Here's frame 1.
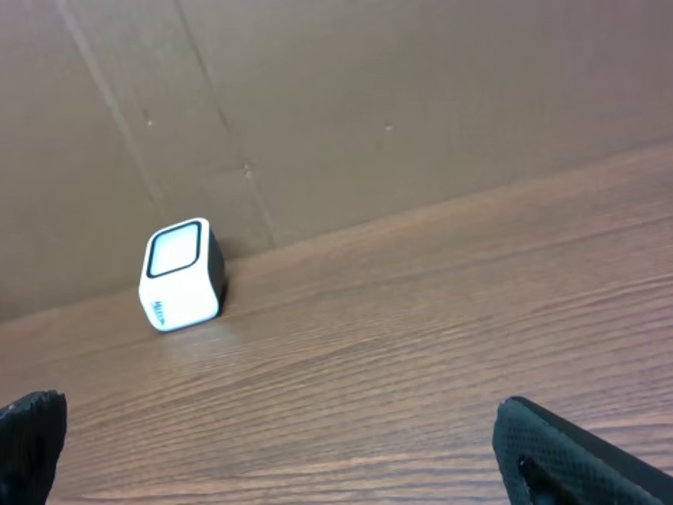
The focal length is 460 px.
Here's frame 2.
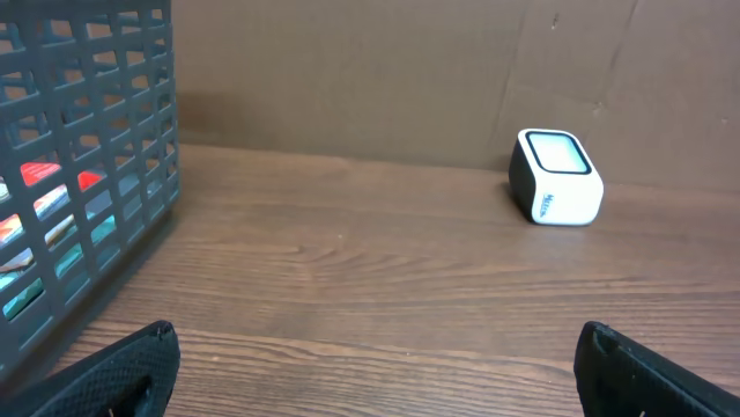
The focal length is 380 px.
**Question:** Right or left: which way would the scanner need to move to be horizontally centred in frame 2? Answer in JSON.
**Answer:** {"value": "left"}

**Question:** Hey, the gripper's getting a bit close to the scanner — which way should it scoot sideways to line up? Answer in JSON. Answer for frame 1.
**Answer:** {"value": "left"}

